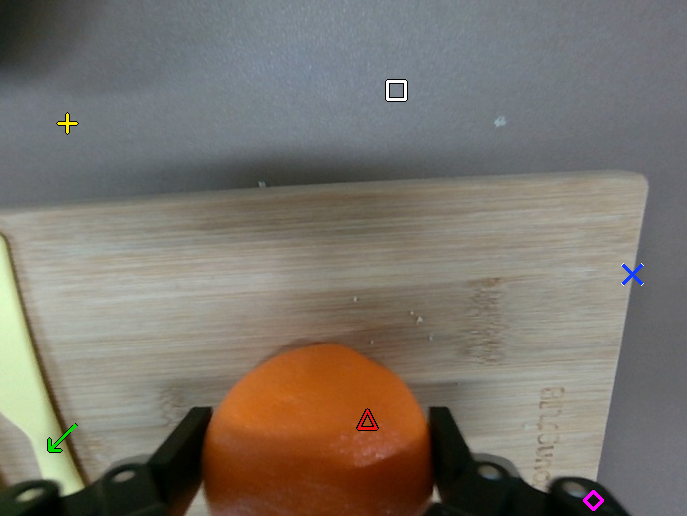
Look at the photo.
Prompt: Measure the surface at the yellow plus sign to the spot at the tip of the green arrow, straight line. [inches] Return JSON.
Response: {"result_in": 5.0}

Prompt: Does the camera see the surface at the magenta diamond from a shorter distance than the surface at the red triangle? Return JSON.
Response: {"result": true}

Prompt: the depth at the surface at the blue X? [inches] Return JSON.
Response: {"result_in": 6.7}

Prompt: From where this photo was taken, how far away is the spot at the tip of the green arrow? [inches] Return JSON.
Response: {"result_in": 6.5}

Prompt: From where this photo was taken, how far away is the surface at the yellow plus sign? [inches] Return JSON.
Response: {"result_in": 5.6}

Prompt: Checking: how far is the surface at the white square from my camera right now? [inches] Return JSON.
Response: {"result_in": 5.7}

